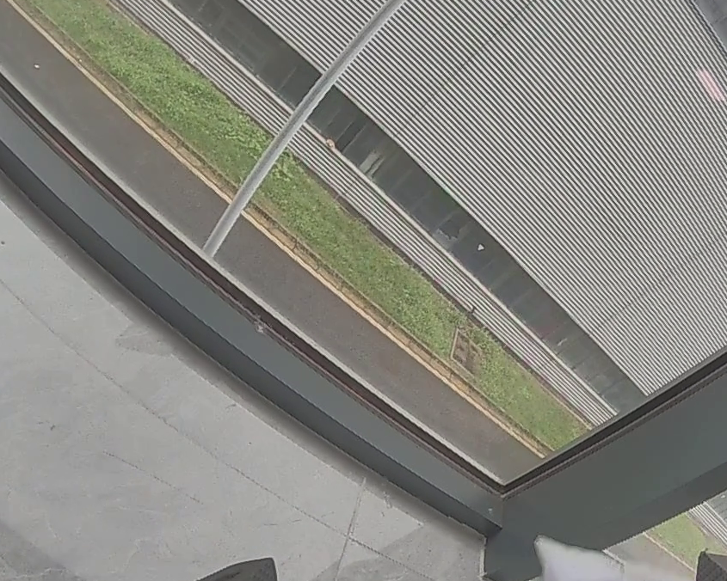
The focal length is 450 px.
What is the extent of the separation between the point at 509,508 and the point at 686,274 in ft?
1.52

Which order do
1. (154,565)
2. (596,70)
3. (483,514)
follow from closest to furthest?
(154,565) < (596,70) < (483,514)

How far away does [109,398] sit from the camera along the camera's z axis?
468 mm

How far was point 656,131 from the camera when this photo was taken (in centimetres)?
47.8

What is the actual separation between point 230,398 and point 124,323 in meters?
0.16

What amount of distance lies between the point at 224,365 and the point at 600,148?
563 mm

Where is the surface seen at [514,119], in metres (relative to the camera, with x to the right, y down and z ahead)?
(0.180, -0.221, 0.526)

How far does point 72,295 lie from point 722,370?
2.781 feet

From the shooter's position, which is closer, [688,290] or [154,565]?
[154,565]

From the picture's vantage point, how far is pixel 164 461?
46.0 centimetres

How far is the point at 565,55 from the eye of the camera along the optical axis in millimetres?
484

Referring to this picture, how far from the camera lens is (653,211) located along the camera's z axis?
511 millimetres

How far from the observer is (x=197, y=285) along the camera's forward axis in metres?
0.59

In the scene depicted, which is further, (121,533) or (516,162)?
(516,162)

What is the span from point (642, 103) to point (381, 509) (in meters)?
0.65

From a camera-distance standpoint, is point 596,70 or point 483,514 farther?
point 483,514

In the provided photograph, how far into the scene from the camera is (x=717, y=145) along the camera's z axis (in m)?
0.46

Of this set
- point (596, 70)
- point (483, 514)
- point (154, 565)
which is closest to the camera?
point (154, 565)

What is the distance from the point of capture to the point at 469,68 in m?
0.52

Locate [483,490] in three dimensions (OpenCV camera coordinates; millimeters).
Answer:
(185, 326, 659)

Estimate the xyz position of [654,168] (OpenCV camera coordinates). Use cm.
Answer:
(36.8, -17.2, 49.2)

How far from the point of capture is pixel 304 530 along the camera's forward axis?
498 mm

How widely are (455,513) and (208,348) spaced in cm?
43.4
